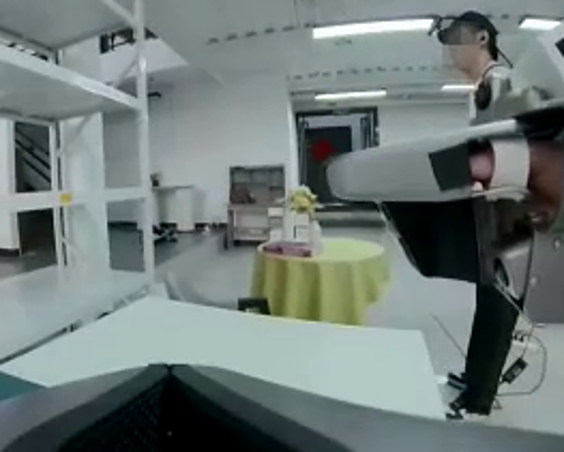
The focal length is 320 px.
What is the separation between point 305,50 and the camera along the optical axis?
4.26m

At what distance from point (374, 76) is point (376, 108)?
3.135 ft

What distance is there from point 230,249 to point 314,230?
3245 mm

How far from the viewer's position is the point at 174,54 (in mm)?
3778

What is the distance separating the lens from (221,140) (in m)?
4.89

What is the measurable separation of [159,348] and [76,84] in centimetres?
92.5

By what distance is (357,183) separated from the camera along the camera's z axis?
0.18m

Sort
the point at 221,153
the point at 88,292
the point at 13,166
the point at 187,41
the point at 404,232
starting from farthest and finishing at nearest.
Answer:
the point at 221,153
the point at 187,41
the point at 13,166
the point at 88,292
the point at 404,232

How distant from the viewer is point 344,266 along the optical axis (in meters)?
1.41

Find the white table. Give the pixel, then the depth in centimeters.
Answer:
[299,345], 55.9 centimeters

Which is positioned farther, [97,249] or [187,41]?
[187,41]

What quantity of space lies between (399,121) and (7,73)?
6598 millimetres

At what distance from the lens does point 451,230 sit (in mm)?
204

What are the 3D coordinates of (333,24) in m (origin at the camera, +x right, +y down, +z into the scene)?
(0.577, -1.835, 2.828)

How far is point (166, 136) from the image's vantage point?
15.776 ft

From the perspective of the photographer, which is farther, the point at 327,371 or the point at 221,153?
the point at 221,153

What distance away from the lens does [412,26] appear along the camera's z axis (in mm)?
2814

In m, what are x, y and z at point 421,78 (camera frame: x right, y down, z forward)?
(2.454, -2.393, 5.339)
